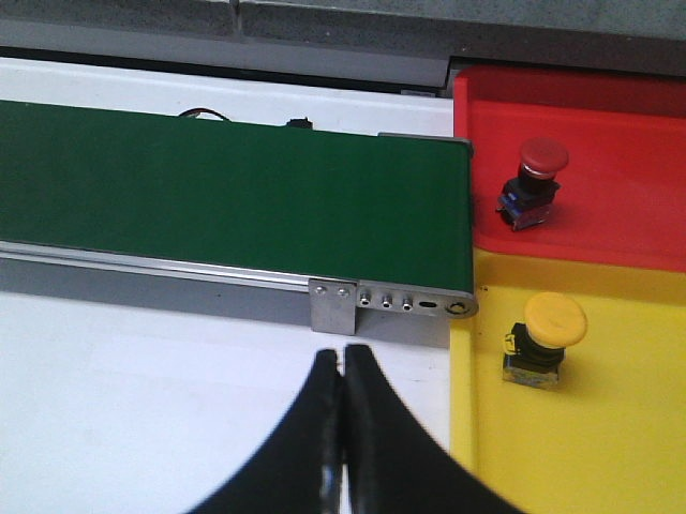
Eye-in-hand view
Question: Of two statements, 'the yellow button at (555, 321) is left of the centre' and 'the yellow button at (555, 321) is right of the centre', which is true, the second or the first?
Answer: The second

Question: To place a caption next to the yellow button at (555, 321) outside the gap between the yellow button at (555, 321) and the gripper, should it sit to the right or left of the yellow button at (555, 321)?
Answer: Right

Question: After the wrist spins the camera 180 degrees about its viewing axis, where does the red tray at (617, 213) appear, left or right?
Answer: Left

